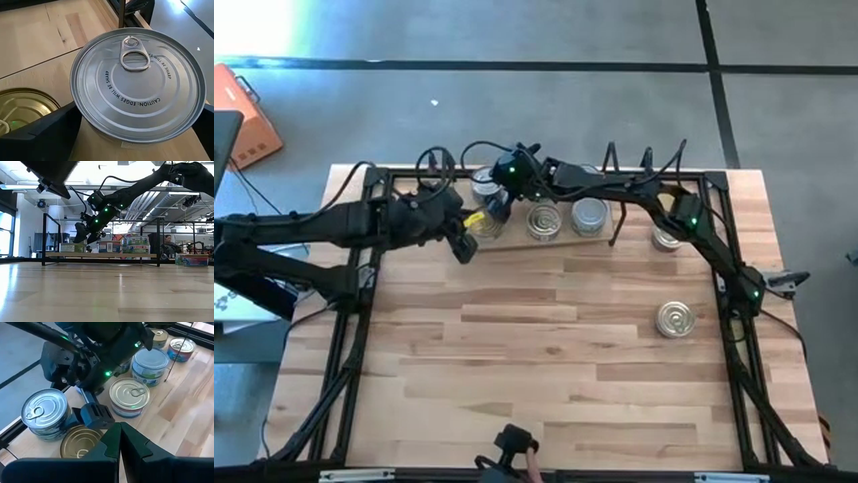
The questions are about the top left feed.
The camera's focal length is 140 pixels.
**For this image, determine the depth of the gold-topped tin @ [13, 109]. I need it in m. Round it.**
Roughly 0.16 metres.

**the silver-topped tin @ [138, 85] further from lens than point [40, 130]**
yes

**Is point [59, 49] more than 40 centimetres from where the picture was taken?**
no

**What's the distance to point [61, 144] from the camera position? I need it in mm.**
Looks like 81 millimetres.

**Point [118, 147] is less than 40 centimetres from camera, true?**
yes

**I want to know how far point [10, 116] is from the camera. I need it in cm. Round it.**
The depth is 15 centimetres.

